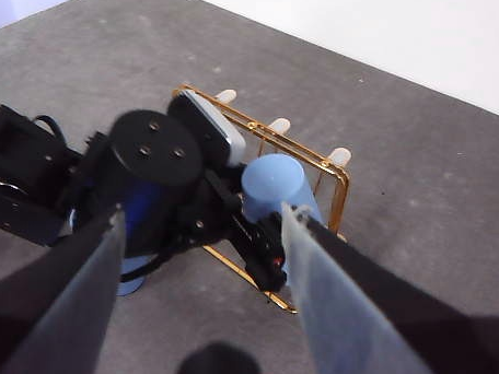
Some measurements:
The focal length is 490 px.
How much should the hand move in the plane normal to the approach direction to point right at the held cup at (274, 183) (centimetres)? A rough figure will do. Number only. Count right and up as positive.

4, -9

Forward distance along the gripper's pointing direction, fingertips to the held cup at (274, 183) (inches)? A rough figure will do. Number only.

7

